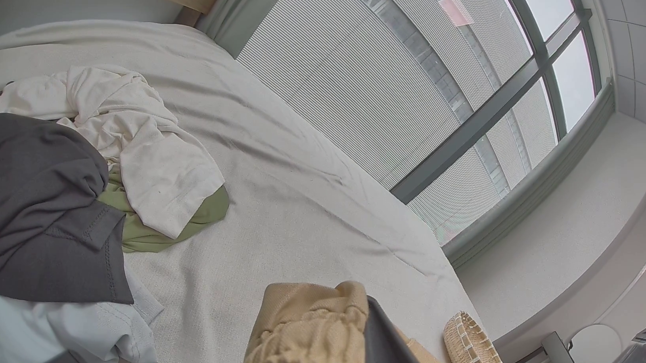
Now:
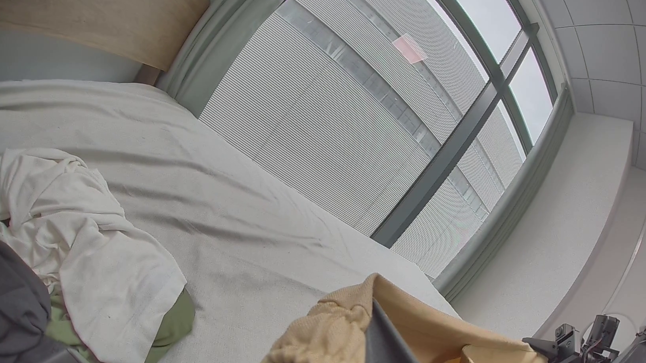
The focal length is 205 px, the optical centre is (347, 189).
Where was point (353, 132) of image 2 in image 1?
[385, 85]
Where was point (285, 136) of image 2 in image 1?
[318, 82]
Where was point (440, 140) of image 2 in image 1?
[474, 107]
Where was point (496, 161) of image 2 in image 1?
[528, 139]
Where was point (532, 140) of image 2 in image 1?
[567, 126]
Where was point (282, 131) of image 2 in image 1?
[316, 77]
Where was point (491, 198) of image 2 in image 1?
[515, 175]
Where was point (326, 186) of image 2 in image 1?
[353, 136]
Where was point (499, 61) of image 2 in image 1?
[546, 39]
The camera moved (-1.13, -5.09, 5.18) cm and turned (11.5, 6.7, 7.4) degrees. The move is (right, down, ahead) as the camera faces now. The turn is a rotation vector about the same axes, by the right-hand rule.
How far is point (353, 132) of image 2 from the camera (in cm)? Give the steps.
Same point in image 1: (385, 85)
Lens distortion: too large to triangulate
Estimated depth ≈ 117.3 cm
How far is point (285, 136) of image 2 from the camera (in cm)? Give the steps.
Same point in image 1: (318, 82)
Lens distortion: too large to triangulate
Estimated depth ≈ 106.0 cm
